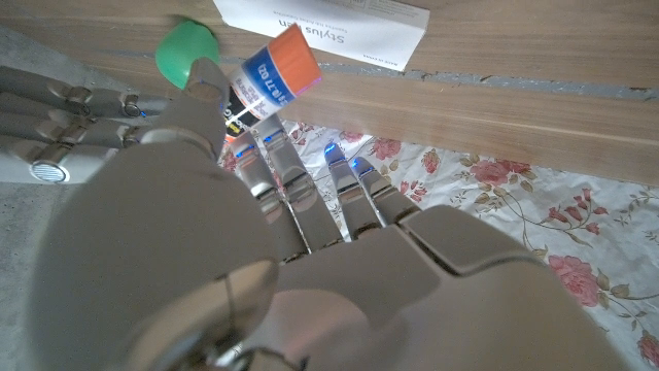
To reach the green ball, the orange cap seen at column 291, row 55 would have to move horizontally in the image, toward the left.
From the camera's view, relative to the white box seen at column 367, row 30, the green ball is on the left.
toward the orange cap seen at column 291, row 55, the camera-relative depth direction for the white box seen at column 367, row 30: closer
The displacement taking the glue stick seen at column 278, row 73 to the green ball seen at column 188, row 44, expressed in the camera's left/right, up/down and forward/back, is 0.135 meters to the left, 0.105 meters up and 0.158 meters forward.
